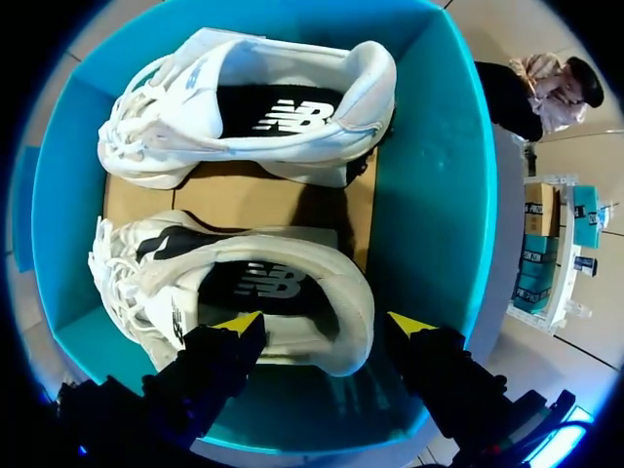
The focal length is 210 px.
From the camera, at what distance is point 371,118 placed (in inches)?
3.38

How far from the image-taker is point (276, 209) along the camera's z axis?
0.185 metres

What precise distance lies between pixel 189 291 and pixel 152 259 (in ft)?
0.164

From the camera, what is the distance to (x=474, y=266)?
7.1 centimetres

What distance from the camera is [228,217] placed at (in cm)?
18.0

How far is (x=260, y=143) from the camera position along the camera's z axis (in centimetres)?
9.3

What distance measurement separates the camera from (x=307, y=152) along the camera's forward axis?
0.103 meters

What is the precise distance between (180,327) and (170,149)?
3.68 inches

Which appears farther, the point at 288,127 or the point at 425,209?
the point at 288,127

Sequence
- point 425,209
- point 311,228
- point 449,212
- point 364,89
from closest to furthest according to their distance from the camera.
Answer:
1. point 364,89
2. point 449,212
3. point 425,209
4. point 311,228

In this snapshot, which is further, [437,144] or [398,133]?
[398,133]

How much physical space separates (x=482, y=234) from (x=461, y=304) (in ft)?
0.107

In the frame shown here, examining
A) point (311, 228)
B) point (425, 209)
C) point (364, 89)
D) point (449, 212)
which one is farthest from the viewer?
point (311, 228)

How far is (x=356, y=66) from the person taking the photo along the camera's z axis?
0.080 meters

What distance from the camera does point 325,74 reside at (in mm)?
109

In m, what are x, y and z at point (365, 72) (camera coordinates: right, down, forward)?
(0.017, -0.074, 0.067)

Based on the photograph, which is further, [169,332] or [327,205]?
[327,205]

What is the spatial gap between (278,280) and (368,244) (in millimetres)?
97

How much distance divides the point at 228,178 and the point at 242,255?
11.4 centimetres

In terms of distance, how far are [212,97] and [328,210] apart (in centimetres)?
14.2

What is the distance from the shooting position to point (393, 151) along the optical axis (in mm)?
155

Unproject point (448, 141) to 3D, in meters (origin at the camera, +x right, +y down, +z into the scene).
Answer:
(0.066, -0.053, 0.087)

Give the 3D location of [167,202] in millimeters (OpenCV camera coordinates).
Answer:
(-168, -40, 168)
